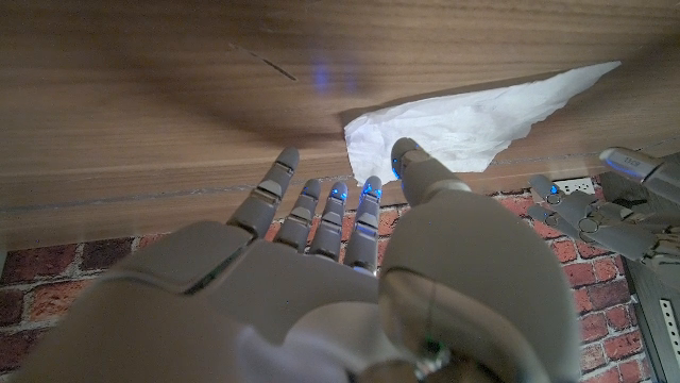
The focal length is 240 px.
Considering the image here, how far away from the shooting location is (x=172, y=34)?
0.100 m

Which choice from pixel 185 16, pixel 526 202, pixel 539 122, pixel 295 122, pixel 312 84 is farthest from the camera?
pixel 526 202

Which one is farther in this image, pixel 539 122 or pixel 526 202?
pixel 526 202

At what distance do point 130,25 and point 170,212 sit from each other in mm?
327

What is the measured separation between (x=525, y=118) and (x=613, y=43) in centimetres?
8.2

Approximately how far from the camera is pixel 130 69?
11.3 centimetres

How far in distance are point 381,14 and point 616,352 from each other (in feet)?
3.504

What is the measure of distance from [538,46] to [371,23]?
0.107 m

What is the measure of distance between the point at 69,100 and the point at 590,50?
0.305 m

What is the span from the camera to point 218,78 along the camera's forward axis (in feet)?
0.413

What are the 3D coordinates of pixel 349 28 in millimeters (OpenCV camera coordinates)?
(2, -74, 110)

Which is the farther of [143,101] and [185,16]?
[143,101]

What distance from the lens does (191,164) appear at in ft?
0.708

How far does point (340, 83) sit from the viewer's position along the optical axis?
0.474 ft

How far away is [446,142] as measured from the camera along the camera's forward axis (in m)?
0.248

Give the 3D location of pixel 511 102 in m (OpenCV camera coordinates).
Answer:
(0.139, -0.074, 0.196)

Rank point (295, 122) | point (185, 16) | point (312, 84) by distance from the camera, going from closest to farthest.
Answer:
point (185, 16), point (312, 84), point (295, 122)

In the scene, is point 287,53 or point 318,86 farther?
point 318,86

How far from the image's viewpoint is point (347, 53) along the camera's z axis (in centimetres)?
12.3

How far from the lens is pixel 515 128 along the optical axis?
244mm

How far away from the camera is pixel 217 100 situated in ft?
0.464

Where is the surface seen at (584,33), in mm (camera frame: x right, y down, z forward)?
(139, -89, 136)

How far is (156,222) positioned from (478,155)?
514 mm
